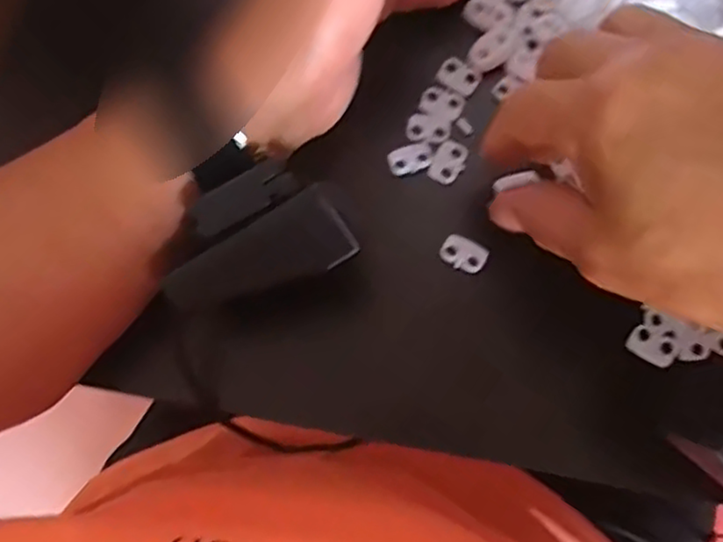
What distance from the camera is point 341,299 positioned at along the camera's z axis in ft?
1.013

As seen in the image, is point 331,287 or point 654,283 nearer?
point 654,283

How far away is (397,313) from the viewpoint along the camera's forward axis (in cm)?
30.9

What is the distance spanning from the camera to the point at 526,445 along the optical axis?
0.944 ft

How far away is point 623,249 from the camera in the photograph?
195 millimetres

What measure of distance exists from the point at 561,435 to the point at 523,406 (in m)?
0.020

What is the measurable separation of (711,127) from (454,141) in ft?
0.439

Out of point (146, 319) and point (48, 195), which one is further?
point (146, 319)

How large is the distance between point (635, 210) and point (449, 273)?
126mm

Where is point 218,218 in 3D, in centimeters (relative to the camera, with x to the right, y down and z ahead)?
(-5.0, -1.8, 23.8)

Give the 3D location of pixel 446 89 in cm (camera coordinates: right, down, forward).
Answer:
(3.8, -8.2, 30.6)

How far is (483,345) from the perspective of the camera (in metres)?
0.302

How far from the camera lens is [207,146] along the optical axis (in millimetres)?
238

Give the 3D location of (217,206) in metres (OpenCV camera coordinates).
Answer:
(-0.050, -0.022, 0.237)

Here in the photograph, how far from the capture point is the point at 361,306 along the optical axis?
1.015 feet

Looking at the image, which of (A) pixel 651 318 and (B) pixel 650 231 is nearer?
(B) pixel 650 231

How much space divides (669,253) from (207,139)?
0.503ft

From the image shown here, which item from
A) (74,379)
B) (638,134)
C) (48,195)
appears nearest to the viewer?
(638,134)

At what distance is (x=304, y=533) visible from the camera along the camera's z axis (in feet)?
0.758

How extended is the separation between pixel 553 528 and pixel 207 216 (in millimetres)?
238

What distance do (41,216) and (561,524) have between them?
0.958ft

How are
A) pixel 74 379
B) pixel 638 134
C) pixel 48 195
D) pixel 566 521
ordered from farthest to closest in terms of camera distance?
1. pixel 566 521
2. pixel 74 379
3. pixel 48 195
4. pixel 638 134

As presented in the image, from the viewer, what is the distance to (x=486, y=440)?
0.293 m
